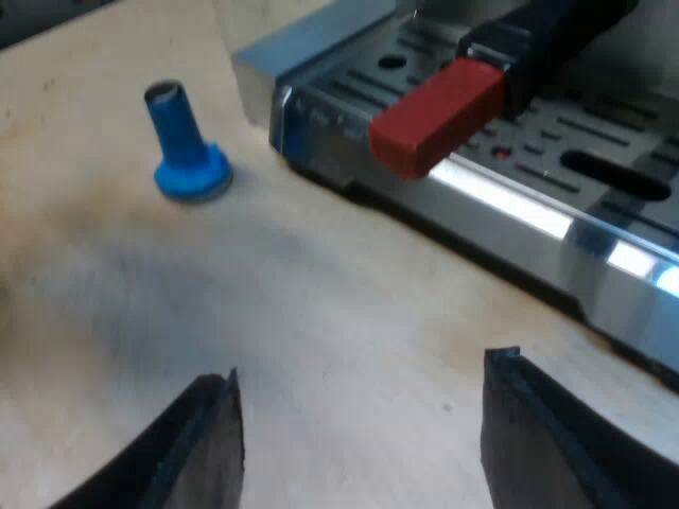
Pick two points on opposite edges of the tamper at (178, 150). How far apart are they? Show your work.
Actual size ≈ 7.4 cm
Edge pixels: (144, 94), (208, 198)
Size in pixels = √((208 - 144)² + (198 - 94)²) = 122 px
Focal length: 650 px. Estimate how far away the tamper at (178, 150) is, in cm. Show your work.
Depth = focal length · actual size / size in pixels = 650 · 7.4 / 122 = 39.4 cm
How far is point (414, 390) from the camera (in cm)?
31.4
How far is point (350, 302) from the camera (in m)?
0.358
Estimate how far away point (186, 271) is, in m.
0.389
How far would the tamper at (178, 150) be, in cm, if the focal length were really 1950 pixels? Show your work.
Depth = focal length · actual size / size in pixels = 1950 · 7.4 / 122 = 118.3 cm
